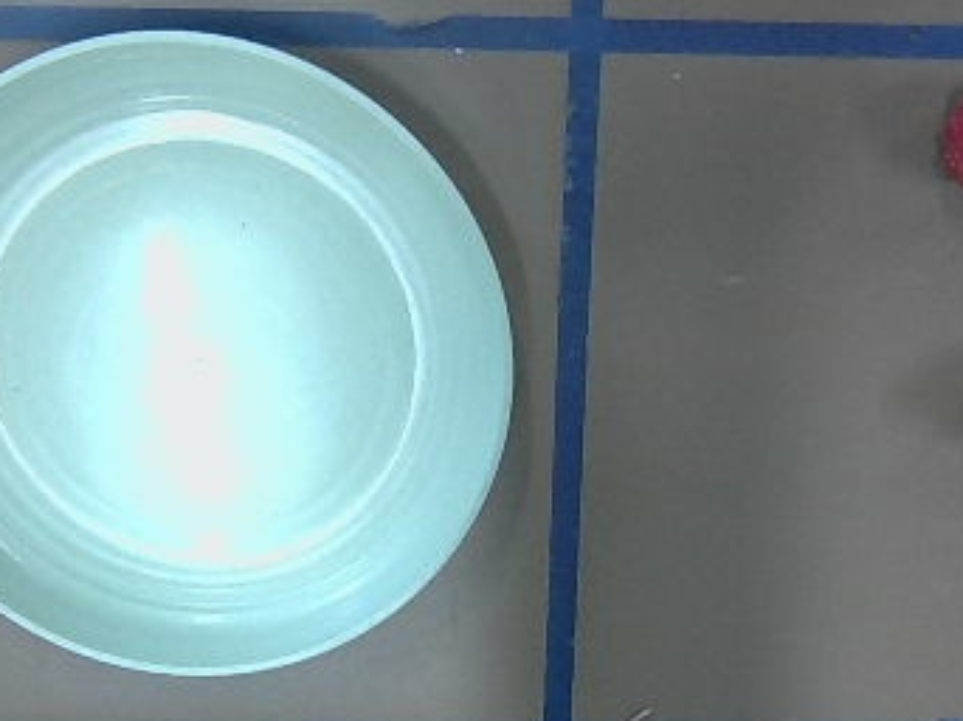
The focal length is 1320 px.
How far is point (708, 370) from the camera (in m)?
0.426
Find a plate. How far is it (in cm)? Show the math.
Location: (184, 342)
Opposite edges: (155, 668), (208, 34)
Size in pixels = √((208 − 155)² + (668 − 34)²) = 636 px
True size ≈ 19.6 cm
Distance = focal length × true size / size in pixels = 1320 × 19.6 / 636 = 40.7 cm
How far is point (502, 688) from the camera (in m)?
0.458
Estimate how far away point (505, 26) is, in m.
0.392
